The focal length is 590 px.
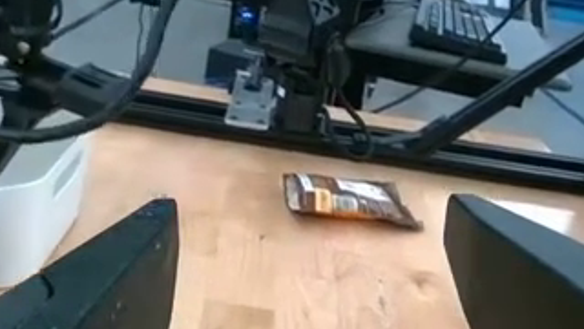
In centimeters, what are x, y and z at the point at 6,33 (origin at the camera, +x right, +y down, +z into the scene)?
(-17.0, -7.7, 33.5)

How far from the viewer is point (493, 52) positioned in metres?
0.922

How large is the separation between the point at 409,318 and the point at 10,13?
33.3cm

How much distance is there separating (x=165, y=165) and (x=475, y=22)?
735mm

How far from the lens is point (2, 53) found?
341 mm

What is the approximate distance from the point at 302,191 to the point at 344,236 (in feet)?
0.175

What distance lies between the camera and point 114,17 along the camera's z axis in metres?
4.236

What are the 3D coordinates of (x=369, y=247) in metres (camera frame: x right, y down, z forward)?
(0.064, 0.069, 0.512)

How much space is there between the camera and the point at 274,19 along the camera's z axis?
0.630 metres

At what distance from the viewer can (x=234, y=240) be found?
48.4 cm

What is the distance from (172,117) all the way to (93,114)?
1.021 ft

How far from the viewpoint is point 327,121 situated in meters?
0.677

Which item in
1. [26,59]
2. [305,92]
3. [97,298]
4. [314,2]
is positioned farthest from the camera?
[305,92]

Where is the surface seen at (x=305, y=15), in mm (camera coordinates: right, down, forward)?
(13, -156, 608)

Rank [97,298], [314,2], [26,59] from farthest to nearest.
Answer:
[314,2]
[26,59]
[97,298]

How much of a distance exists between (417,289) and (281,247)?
109mm

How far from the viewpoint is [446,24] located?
100.7 centimetres

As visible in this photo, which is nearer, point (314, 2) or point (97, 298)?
point (97, 298)

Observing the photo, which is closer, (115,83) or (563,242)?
(563,242)

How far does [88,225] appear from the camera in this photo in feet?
1.524

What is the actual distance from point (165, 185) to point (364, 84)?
0.507m

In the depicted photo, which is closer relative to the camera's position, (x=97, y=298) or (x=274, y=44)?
(x=97, y=298)

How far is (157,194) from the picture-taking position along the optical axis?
0.529 meters
